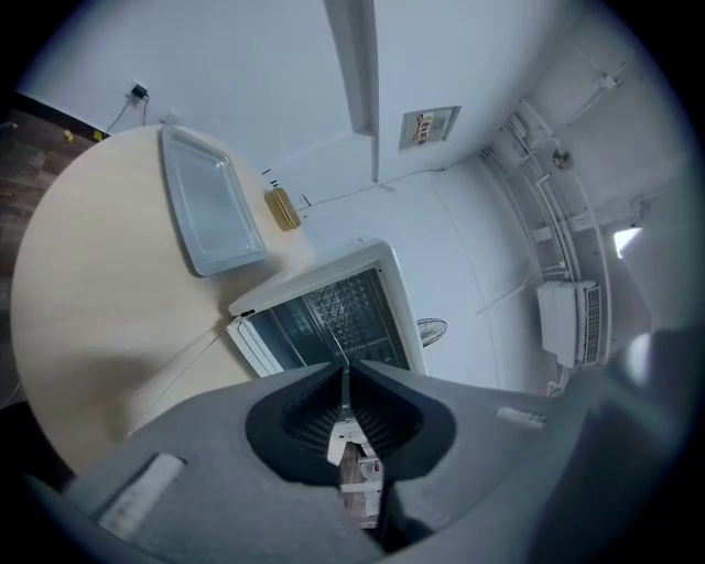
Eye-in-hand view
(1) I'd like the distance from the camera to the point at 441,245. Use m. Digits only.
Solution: 1.70
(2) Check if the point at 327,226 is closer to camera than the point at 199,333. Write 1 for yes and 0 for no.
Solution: 0
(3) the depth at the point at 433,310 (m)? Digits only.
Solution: 1.70
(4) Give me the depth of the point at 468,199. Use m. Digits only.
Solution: 1.66
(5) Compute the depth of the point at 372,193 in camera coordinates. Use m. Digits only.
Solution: 1.77
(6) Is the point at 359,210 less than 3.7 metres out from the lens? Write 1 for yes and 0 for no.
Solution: 1
